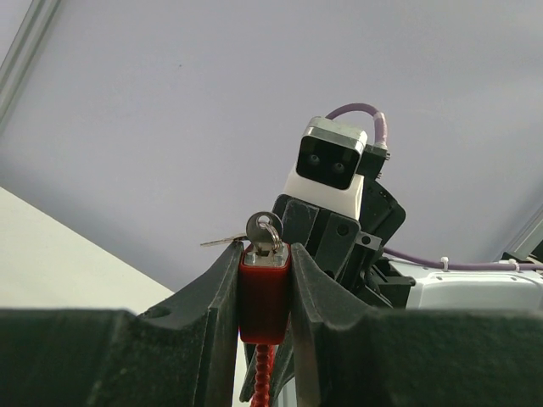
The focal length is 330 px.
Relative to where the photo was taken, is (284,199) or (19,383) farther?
(284,199)

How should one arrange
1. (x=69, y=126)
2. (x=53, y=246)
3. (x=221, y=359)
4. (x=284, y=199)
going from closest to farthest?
(x=221, y=359) → (x=284, y=199) → (x=53, y=246) → (x=69, y=126)

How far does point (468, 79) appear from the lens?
60.7 cm

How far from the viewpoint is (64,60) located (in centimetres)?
62.1

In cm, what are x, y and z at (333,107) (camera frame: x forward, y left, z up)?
(63.1, -11.4, 19.4)

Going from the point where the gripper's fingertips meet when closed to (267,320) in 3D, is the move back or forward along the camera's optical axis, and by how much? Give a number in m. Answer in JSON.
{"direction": "back", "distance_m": 0.031}

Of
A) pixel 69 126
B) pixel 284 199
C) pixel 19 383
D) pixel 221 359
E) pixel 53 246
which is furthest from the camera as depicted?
pixel 69 126

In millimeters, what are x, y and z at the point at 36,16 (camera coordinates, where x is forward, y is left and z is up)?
(588, 427, 346)

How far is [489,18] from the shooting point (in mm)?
580

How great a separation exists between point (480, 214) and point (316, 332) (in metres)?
0.738

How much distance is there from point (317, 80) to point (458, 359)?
0.645 meters

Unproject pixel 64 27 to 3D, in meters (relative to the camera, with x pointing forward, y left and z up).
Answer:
(0.608, 0.391, 0.338)

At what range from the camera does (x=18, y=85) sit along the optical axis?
2.054 feet

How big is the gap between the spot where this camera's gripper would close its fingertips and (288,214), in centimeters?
7.1

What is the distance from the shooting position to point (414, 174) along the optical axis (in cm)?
65.5

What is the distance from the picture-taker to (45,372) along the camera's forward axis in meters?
0.030

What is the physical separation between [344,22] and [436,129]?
264mm

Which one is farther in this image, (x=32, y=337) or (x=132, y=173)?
(x=132, y=173)

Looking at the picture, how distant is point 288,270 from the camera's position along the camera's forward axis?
0.385 feet

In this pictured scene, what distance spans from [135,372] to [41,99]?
2.540 feet

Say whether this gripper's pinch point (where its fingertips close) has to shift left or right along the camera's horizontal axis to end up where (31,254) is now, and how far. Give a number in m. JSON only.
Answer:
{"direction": "left", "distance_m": 0.379}

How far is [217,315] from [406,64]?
25.83 inches

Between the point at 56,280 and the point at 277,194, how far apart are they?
40.7cm

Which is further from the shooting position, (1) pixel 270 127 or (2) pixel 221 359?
(1) pixel 270 127

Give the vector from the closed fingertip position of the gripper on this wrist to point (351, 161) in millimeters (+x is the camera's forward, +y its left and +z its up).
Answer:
(67, -55, 49)

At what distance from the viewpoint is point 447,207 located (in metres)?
0.669

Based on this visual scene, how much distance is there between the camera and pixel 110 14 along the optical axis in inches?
23.73
